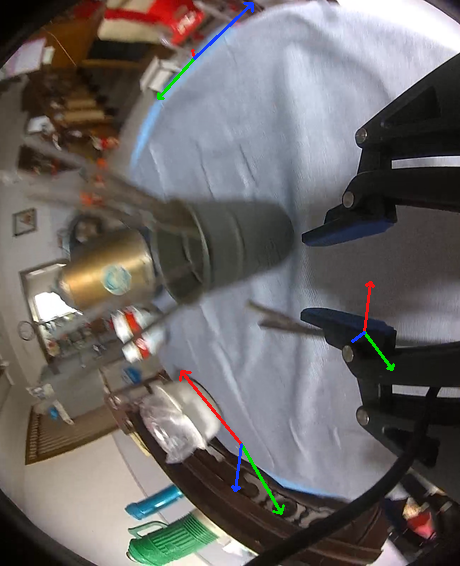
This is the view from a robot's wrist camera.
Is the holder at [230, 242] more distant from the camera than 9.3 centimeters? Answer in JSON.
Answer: {"answer": true}
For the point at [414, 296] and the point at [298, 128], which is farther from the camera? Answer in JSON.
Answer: {"answer": "point at [298, 128]"}
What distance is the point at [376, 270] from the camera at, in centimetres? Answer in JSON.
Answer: {"answer_cm": 14.9}
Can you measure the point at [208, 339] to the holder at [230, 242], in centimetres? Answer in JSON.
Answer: {"answer_cm": 25.1}
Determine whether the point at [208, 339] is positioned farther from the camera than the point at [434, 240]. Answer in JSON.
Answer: {"answer": true}
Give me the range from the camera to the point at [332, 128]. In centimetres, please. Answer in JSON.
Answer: {"answer_cm": 13.7}
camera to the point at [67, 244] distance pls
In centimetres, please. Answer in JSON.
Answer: {"answer_cm": 29.9}
